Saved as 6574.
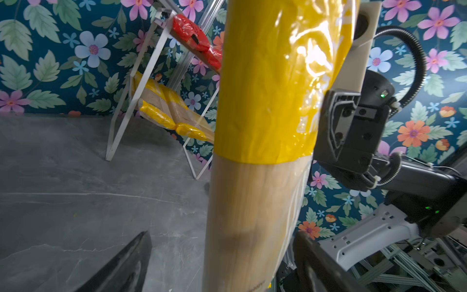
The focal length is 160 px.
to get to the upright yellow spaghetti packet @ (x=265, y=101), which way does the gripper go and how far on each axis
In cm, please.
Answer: right: 1.7 cm, up: 7.4 cm, forward: 0.4 cm
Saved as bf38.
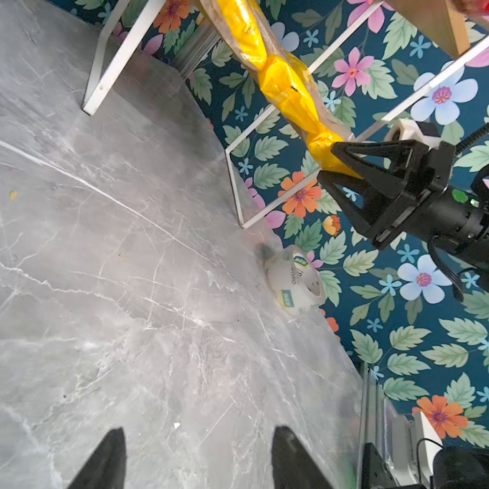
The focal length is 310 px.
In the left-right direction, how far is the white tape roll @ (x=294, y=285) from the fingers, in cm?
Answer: right: 14.4 cm
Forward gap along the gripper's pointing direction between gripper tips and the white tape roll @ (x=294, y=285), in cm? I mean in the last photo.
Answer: 35.4 cm
